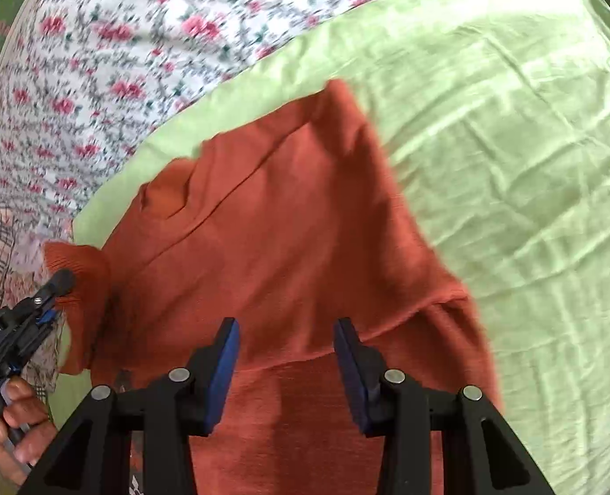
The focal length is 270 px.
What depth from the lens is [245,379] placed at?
7.76 inches

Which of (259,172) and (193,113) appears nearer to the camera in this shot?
(259,172)

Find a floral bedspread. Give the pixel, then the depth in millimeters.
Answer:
[121,65], 250 millimeters

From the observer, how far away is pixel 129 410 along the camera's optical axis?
2.30 inches

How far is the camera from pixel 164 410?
0.185ft

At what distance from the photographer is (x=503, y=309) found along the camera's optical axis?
0.125 meters

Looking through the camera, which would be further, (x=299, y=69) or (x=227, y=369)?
(x=299, y=69)

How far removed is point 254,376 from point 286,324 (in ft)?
0.170

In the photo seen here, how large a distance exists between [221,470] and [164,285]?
20.4cm

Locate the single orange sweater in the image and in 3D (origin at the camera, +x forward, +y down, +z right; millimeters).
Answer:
(288, 238), at (215, -8, -13)

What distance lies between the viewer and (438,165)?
175mm

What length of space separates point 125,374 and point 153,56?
1.391 feet

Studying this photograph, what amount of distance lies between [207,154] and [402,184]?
0.205m

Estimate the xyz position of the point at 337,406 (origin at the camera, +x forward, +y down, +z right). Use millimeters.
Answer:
(155, 103, 23)

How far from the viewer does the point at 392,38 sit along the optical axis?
0.723ft

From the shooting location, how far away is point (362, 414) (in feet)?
0.222

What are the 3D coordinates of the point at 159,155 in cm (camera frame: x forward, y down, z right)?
(34.9, -14.1, -21.6)

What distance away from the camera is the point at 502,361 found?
0.113 m

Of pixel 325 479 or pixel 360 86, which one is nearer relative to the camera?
pixel 325 479
